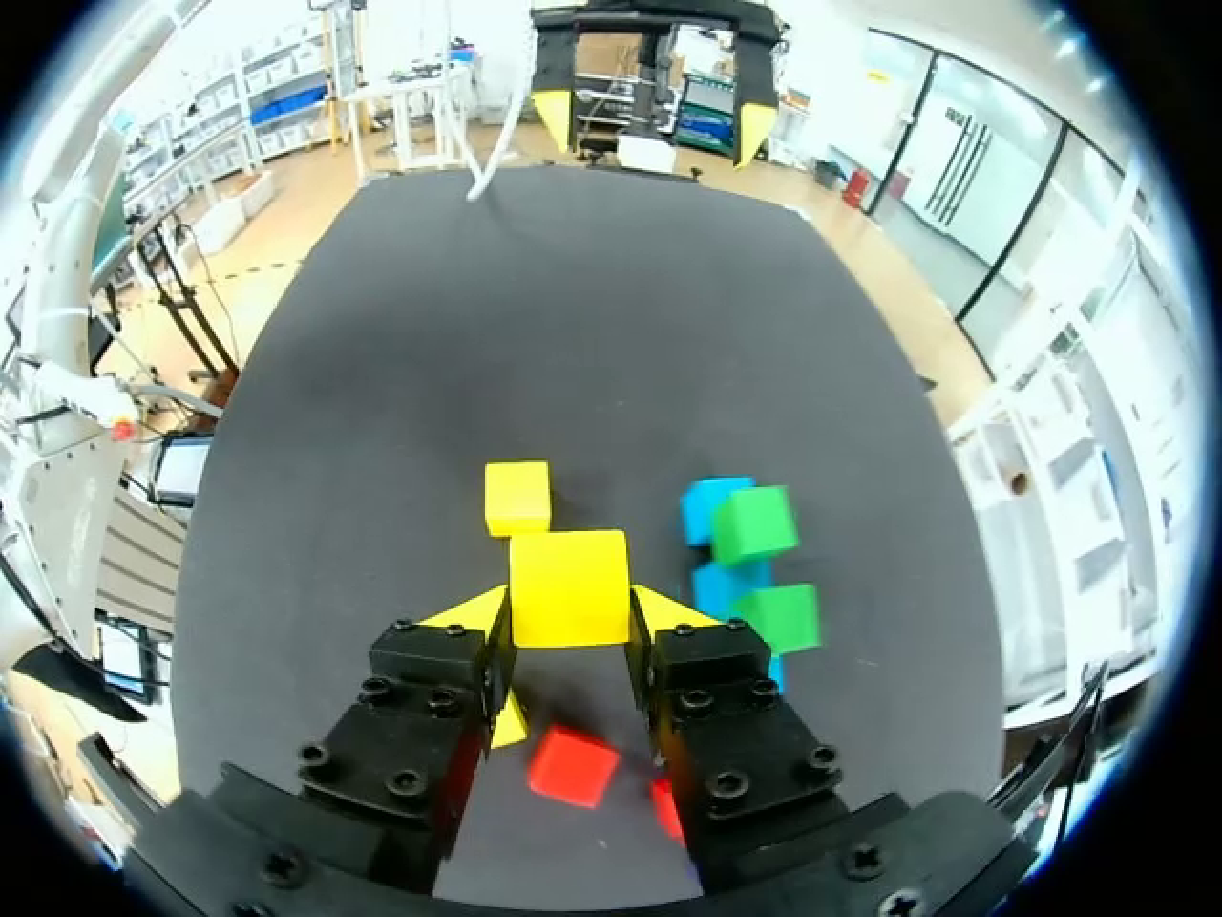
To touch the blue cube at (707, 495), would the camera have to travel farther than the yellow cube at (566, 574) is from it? yes
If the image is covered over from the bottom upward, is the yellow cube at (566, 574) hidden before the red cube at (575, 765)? no
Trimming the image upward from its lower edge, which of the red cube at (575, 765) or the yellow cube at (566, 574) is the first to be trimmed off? the red cube
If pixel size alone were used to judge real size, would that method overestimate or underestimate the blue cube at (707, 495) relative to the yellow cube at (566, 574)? underestimate
